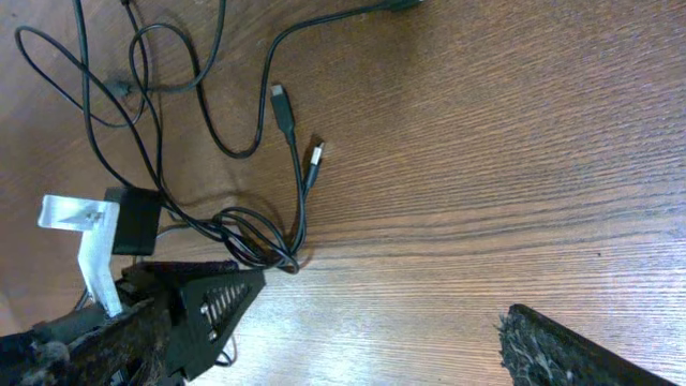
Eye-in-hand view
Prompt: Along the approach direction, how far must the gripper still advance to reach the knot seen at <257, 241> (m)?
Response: Still 0.182 m.

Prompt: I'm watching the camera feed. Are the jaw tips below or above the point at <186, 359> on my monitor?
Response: The jaw tips appear above the point at <186, 359> in the picture.

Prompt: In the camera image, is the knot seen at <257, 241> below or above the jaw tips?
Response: In the camera image, the knot seen at <257, 241> is above the jaw tips.

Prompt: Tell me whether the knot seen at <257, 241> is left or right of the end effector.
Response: The answer is left.

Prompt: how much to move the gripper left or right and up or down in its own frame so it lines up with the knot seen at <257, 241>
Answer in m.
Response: The gripper should go 0.072 m to the left and 0.092 m down.

